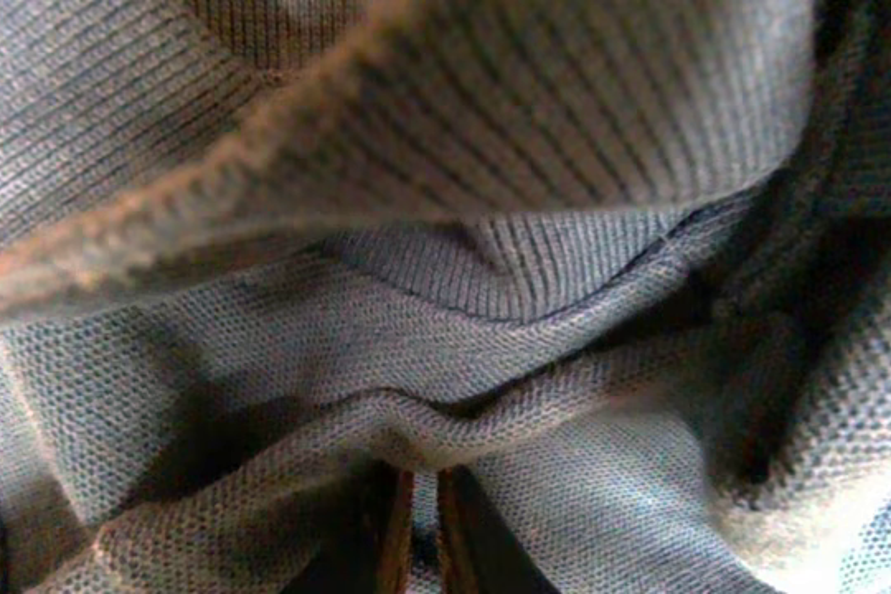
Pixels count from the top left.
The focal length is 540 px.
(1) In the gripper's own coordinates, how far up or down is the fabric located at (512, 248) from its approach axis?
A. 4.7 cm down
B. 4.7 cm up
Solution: B.
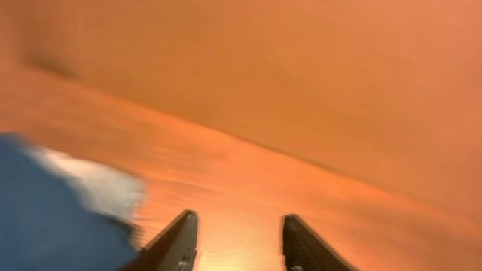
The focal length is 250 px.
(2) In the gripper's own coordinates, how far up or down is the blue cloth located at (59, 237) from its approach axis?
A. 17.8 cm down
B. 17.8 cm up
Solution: A.
